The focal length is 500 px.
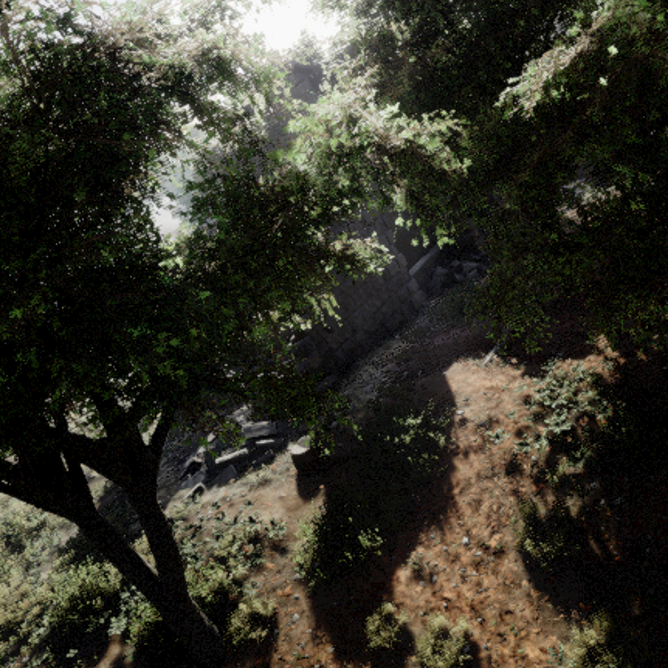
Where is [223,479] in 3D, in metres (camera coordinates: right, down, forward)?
(-2.25, 3.11, 10.61)

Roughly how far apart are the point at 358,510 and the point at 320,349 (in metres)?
5.43

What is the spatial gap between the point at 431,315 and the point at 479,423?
515 centimetres

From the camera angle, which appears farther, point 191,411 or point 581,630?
point 581,630

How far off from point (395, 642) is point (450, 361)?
592cm

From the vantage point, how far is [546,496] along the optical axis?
6693 mm

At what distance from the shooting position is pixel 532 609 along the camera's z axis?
5.62 m

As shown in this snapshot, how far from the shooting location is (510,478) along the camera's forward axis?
23.8ft

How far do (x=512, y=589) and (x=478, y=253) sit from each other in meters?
14.9

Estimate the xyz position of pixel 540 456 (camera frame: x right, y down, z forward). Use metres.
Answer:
(3.16, 1.89, 7.14)

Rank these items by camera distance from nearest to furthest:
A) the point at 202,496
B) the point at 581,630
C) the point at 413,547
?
the point at 581,630 < the point at 413,547 < the point at 202,496

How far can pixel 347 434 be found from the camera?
1025cm

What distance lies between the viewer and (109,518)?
10.6 metres

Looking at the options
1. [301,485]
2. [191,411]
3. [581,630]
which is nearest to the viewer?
[191,411]

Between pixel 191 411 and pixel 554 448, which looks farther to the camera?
pixel 554 448

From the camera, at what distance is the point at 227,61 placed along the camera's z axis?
13.0 feet

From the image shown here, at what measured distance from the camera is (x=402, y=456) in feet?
26.9

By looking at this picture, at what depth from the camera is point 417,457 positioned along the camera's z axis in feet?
26.3

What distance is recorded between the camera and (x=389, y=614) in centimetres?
626

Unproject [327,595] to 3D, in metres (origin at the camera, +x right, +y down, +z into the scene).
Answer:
(-0.07, 3.73, 6.86)

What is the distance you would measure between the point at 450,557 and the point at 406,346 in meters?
6.03

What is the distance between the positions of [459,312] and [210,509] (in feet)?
23.7

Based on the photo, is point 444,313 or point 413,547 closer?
point 413,547
